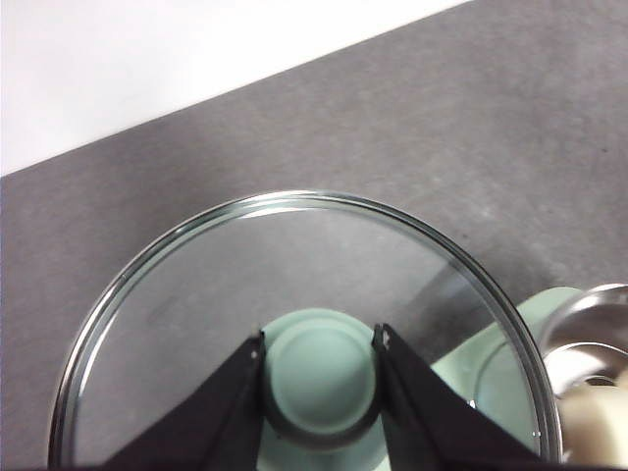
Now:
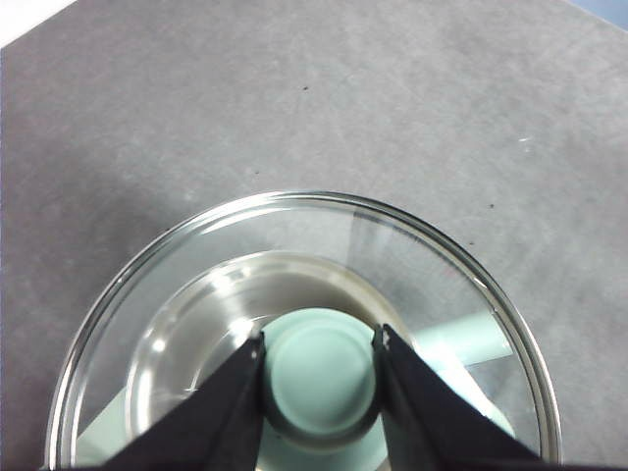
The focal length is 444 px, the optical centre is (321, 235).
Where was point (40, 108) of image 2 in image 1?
[374, 102]
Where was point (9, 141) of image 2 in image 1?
[346, 122]
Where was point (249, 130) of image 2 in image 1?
[547, 172]
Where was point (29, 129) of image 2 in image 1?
[364, 116]
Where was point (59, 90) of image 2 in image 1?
[391, 92]
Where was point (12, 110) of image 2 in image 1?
[352, 97]
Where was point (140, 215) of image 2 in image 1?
[444, 216]
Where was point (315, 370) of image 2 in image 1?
moved
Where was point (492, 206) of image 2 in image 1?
out of view
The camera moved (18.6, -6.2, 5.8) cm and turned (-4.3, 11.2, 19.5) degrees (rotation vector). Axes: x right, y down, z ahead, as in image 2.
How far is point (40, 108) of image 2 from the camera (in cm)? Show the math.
Same point in image 1: (374, 102)
Lens distortion: small
Without the rotation = (374, 102) rotated by (4.3, -11.2, -19.5) degrees = (234, 69)
Shift in x = 234 − 40 = 194 px
Pixels from centre = 234 − 321 = -87 px
Depth = (focal length × move right − pixels from centre × move ahead) ÷ shift = (444 × 18.6 − (-87) × 5.8) ÷ 194 = (8258.4 − (-504.6)) ÷ 194 = 8763 ÷ 194 = 45.2 cm
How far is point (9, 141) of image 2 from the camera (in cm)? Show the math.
Same point in image 1: (346, 122)
Lens distortion: small
Without the rotation = (346, 122) rotated by (4.3, -11.2, -19.5) degrees = (213, 97)
Shift in x = 213 − 9 = 204 px
Pixels from centre = 213 − 321 = -108 px
Depth = (focal length × move right − pixels from centre × move ahead) ÷ shift = (444 × 18.6 − (-108) × 5.8) ÷ 204 = (8258.4 − (-626.4)) ÷ 204 = 8884.8 ÷ 204 = 43.6 cm
